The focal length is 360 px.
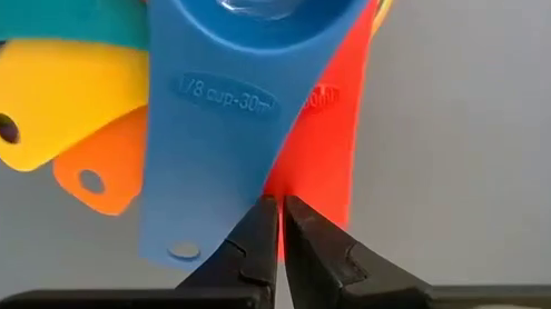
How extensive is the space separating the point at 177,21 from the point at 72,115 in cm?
4.6

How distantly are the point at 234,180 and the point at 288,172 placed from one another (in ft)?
0.06

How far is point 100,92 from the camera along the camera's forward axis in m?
0.10

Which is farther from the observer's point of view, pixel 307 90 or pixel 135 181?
pixel 135 181

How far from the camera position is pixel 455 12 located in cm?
16.4

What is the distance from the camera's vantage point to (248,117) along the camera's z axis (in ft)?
0.33

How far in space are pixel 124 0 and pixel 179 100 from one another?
0.03m

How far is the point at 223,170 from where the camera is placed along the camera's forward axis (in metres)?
0.11

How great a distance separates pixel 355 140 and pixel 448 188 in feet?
0.17

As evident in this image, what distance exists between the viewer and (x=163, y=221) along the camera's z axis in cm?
12.1

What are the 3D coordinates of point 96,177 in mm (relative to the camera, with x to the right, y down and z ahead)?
(-72, 9, 141)

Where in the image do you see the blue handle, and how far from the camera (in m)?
(205, 145), 0.104 m

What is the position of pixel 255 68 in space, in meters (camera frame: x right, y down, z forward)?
(-0.005, -0.022, 0.092)

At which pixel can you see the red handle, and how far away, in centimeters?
[327, 145], 11.2 centimeters

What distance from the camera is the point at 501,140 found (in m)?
0.18

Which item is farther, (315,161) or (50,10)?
(315,161)

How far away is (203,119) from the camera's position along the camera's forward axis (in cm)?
10.0

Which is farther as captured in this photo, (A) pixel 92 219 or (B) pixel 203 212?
(A) pixel 92 219

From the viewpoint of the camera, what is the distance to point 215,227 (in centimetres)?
12.1
